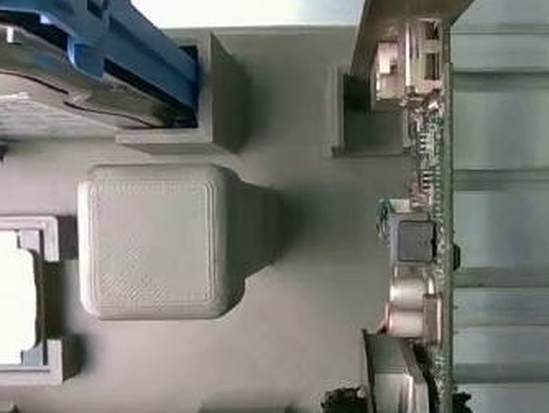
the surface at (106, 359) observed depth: 27.0 centimetres
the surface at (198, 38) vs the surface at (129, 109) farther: the surface at (198, 38)
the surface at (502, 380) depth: 25.3 centimetres
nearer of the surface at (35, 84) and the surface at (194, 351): the surface at (35, 84)
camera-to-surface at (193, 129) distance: 22.6 centimetres
